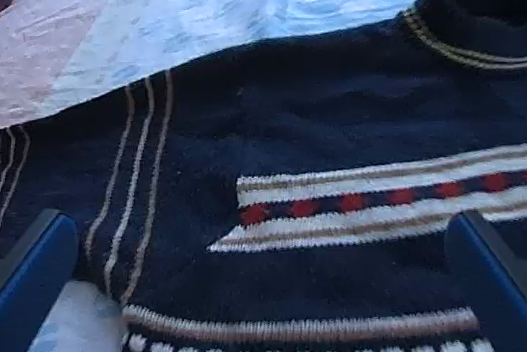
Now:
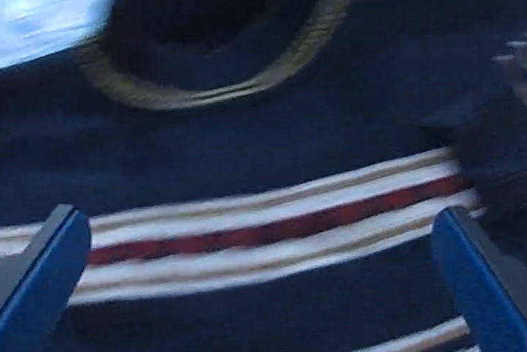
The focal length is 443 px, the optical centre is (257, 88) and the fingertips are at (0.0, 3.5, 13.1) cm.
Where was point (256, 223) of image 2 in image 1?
out of view
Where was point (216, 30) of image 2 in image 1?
[521, 9]
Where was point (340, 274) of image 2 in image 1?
out of view
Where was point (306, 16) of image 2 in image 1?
out of view
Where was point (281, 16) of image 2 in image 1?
out of view
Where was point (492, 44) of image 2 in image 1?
out of view
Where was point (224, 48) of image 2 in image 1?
out of view
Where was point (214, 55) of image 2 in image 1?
[526, 28]
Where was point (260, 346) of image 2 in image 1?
out of view
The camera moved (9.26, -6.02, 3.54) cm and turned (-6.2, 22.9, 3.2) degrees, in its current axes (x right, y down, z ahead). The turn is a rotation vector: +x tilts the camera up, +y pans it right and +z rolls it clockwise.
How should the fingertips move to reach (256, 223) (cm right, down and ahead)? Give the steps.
Same point in image 1: out of view, so can't triangulate
Estimated depth ≈ 21.3 cm
Right of the camera ≈ 0.0 cm
Down from the camera ≈ 6.7 cm
From the fingertips = (right, down, depth) − fingertips = (0.0, 6.7, 21.3) − (0.0, 3.5, 13.1) = (0.0, 3.2, 8.2) cm
Between the fingers? no
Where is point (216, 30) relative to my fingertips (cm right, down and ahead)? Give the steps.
Same point in image 1: (521, 9)
Lens distortion: too large to triangulate
Estimated depth ≈ 27.9 cm
Right of the camera = (x − centre x) × depth ÷ focal length = (216 − 257) × 27.9 ÷ 443 = -2.6 cm
Down from the camera = (y − centre y) × depth ÷ focal length = (30 − 88) × 27.9 ÷ 443 = -3.7 cm
From the fingertips = (right, down, depth) − fingertips = (-2.6, -3.7, 27.9) − (0.0, 3.5, 13.1) = (-2.6, -7.2, 14.8) cm
Between the fingers? no
